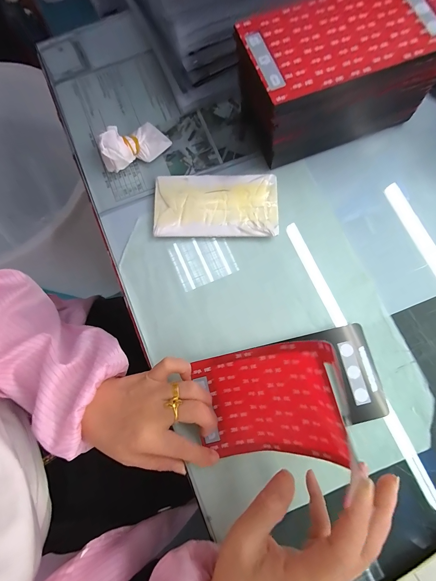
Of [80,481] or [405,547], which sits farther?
[80,481]

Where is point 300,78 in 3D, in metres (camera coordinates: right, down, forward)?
(0.076, -0.195, 0.260)

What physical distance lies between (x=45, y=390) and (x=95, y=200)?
0.765 ft

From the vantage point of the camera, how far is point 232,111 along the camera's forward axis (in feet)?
1.246

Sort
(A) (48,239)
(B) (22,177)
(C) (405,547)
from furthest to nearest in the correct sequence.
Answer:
1. (B) (22,177)
2. (A) (48,239)
3. (C) (405,547)

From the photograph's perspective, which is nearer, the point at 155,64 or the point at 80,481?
the point at 80,481

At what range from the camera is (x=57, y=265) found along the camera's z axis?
0.594 m

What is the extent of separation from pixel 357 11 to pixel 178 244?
11.55 inches

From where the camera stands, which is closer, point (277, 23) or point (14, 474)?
point (14, 474)

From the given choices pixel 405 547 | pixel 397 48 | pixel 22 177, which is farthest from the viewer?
pixel 22 177

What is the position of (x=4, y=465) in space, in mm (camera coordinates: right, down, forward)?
(-168, 139, 199)

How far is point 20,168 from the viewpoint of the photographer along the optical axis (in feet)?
2.589

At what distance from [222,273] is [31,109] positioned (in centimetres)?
76.0

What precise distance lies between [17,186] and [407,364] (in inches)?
40.85

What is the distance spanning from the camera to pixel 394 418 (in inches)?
10.69

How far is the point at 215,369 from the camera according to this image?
0.922 ft

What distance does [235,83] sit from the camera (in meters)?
0.367

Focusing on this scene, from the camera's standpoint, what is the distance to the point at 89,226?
0.585 metres

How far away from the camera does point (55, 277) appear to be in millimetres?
605

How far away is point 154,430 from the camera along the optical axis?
0.739ft

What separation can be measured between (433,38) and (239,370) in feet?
1.220

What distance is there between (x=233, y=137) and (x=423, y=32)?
208 mm

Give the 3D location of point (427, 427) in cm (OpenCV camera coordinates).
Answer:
(21.9, 14.5, 26.9)
